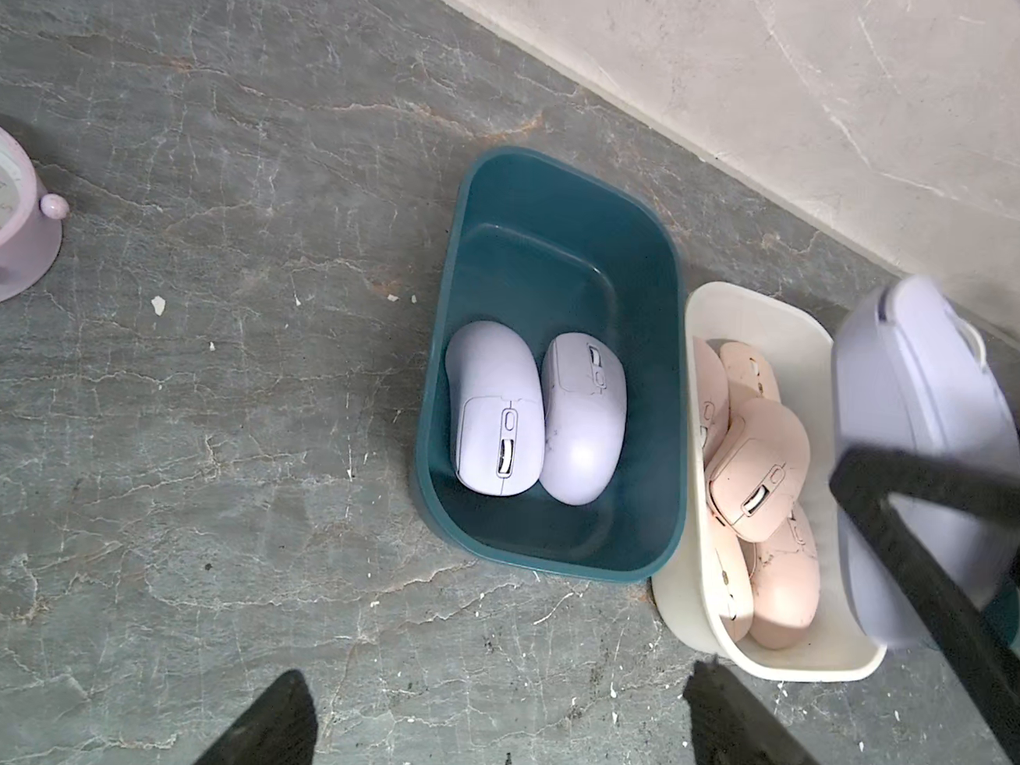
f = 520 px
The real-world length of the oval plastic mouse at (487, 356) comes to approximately 0.105 m.
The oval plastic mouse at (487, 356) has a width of 0.055 m.
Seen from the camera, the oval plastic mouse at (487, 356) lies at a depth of 0.324 m.
